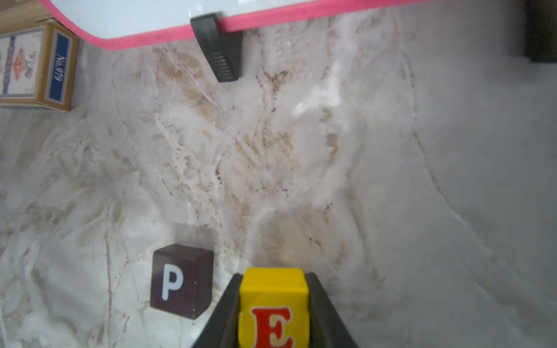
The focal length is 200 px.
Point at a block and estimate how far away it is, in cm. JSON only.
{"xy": [182, 265], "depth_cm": 10.5}
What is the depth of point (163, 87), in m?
0.14
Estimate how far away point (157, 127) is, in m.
0.14
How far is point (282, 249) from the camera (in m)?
0.10
